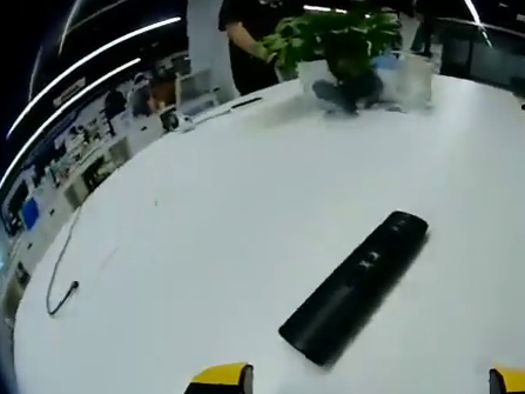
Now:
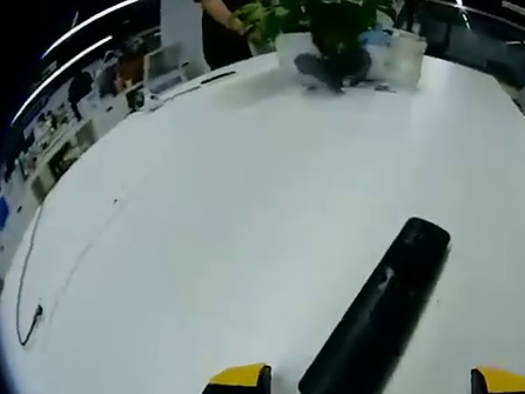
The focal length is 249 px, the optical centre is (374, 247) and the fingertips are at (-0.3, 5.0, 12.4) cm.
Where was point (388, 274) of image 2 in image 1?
[373, 255]
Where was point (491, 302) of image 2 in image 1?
[468, 283]
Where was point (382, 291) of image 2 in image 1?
[366, 267]
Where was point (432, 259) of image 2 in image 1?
[410, 244]
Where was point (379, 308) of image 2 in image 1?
[362, 281]
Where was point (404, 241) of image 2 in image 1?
[387, 229]
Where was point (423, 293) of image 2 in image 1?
[399, 270]
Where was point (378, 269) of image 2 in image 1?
[360, 249]
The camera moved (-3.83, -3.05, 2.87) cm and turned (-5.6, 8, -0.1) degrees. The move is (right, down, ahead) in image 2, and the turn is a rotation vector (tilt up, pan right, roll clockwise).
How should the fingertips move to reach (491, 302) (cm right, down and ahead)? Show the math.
In image 1: (468, 283)
Lens distortion: too large to triangulate
Estimated depth ≈ 16.8 cm
Right of the camera ≈ 8.7 cm
Down from the camera ≈ 4.2 cm
Offset = (right, down, depth) − fingertips = (8.7, 4.2, 16.8) − (-0.3, 5.0, 12.4) = (9.0, -0.8, 4.4) cm
Between the fingers? no
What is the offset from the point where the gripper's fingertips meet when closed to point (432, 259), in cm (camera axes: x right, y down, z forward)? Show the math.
In image 1: (410, 244)
Lens distortion: small
Corrected for the turn = (410, 244) rotated by (5.6, -8, 0.1) degrees = (375, 220)
Parallax in x = 375 − 432 = -57 px
Pixels from centre = 375 − 374 = 1 px
Depth = (focal length × move right − pixels from centre × move ahead) ÷ parallax = (249 × (-3.83) − 1 × 2.87) ÷ (-57) = (-953.67 − 2.87) ÷ (-57) = -956.54 ÷ (-57) = 16.8 cm
Right of the camera = (x − centre x) × depth ÷ focal length = (432 − 374) × 16.8 ÷ 249 = 3.9 cm
Down from the camera = (y − centre y) × depth ÷ focal length = (259 − 247) × 16.8 ÷ 249 = 0.8 cm
Offset = (right, down, depth) − fingertips = (3.9, 0.8, 16.8) − (-0.3, 5.0, 12.4) = (4.2, -4.2, 4.4) cm
Between the fingers? no
